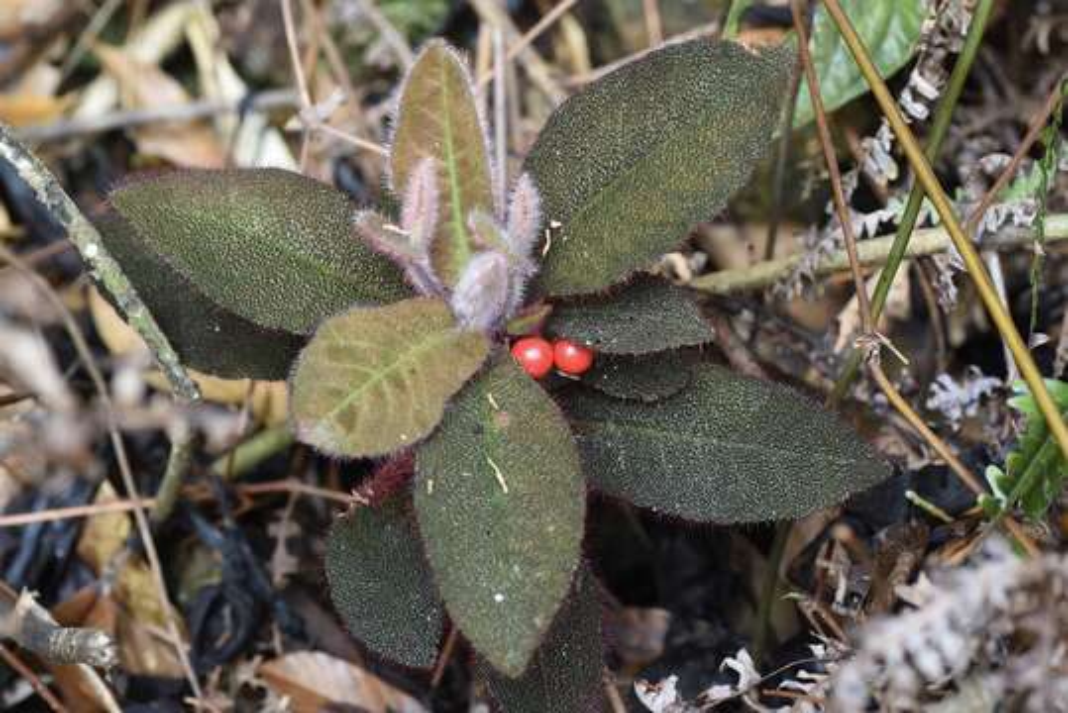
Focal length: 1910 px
Width of the green leaf at (722, 452) please. Round it.
0.02 metres

how long is the green leaf at (722, 452)
Round it.
0.05 metres

The twig at (1017, 157) or the leaf midrib at (391, 369): which one is nearer the camera?
the leaf midrib

